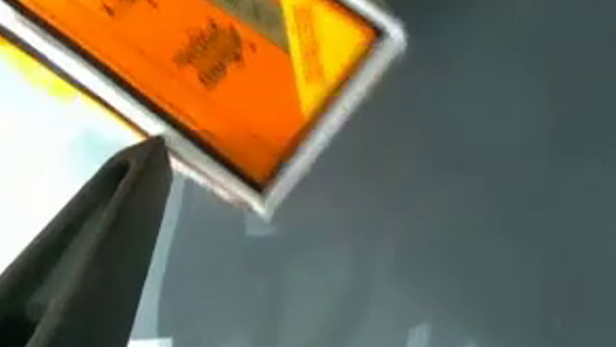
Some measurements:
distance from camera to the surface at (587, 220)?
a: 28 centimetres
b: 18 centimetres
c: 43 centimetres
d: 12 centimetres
b
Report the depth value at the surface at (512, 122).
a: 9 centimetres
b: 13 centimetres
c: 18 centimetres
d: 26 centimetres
c
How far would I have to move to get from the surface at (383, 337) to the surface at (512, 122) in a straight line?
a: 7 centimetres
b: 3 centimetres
a
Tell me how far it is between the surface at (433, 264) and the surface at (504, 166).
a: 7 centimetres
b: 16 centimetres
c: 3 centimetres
c
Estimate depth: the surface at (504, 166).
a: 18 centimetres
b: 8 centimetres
a
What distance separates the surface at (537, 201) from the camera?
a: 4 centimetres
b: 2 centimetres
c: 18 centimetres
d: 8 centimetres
c
